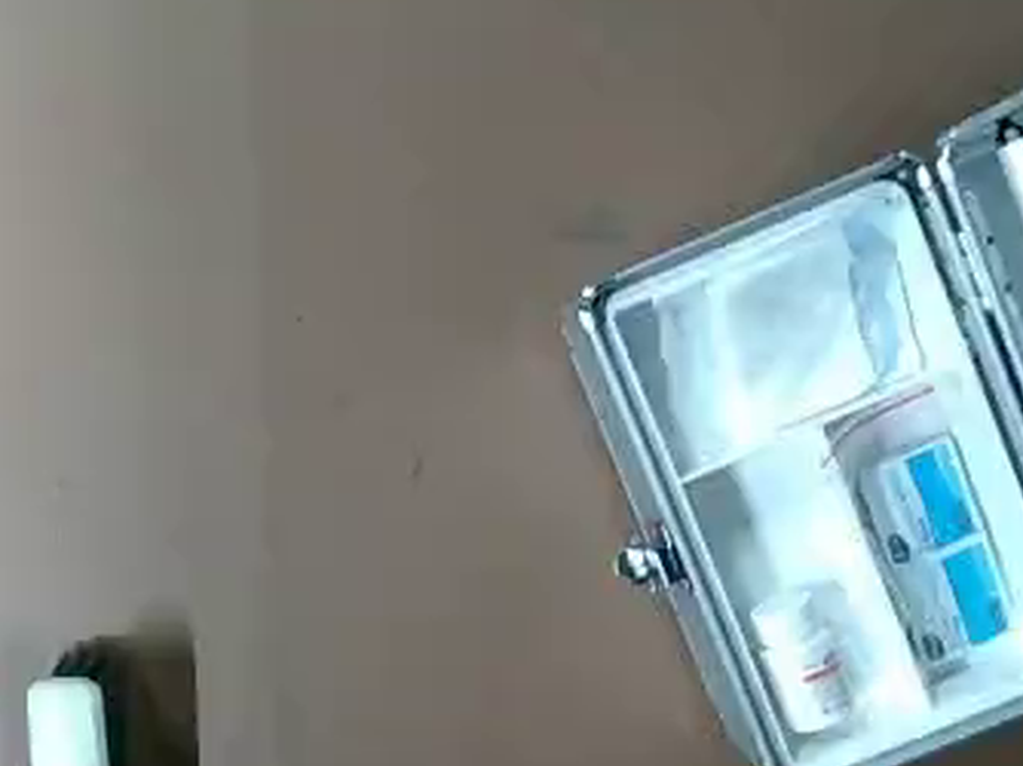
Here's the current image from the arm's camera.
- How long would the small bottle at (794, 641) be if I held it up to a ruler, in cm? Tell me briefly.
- Tip to tip, the small bottle at (794, 641) measures about 6.1 centimetres.
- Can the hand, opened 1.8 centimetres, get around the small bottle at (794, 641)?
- no
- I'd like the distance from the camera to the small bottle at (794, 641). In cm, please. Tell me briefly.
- The small bottle at (794, 641) lies at roughly 52.8 centimetres from the camera.
